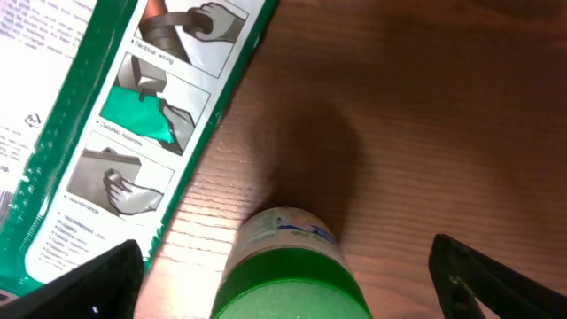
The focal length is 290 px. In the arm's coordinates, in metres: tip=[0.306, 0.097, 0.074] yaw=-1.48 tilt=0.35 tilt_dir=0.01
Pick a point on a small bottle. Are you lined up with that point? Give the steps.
Small bottle: pixel (288, 267)
Spot straight below the gripper: (278, 224)
Error right in the picture ≈ 0.003 m
Error up in the picture ≈ -0.006 m
Picture right, in the arm's axes = (cos(yaw), sin(yaw)) = (cos(-1.48), sin(-1.48)) = (0.091, -0.996)
Picture up, in the arm's axes = (-sin(yaw), cos(yaw)) = (0.996, 0.091)
Move = error right × picture right + error up × picture up = 0.003 × (0.091, -0.996) + (-0.006) × (0.996, 0.091) = (-0.006, -0.004) m
Target = tip + move = (0.306, 0.097) + (-0.006, -0.004) = (0.300, 0.093) m
Length of the move = √((-0.006)² + (-0.004)²) = 0.007 m
Lined up (within 0.02 m)? 0.007 < 0.02, so yes
